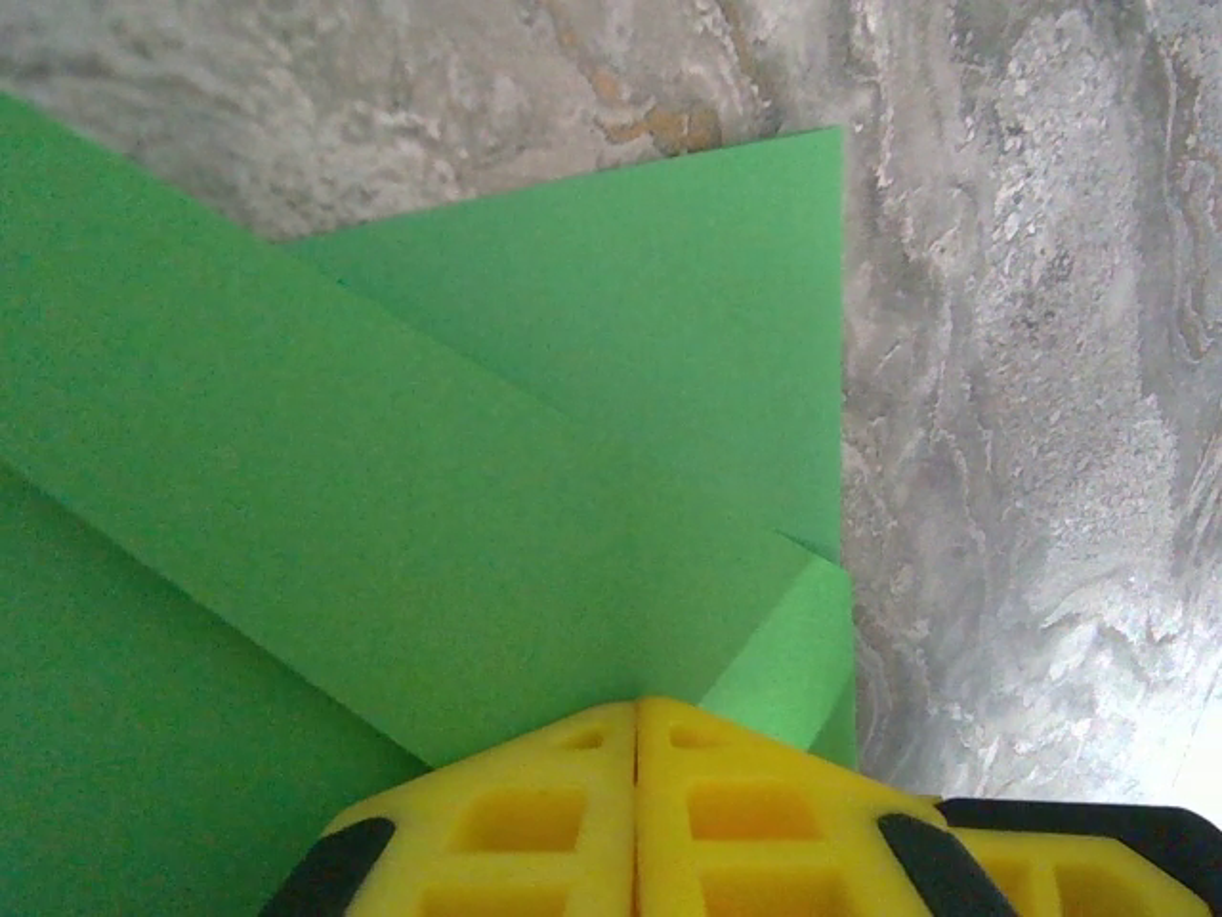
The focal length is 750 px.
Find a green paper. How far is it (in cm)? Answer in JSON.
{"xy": [455, 554], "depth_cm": 6.6}
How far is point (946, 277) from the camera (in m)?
0.106
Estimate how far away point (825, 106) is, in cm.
8.3
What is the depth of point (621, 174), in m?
0.068
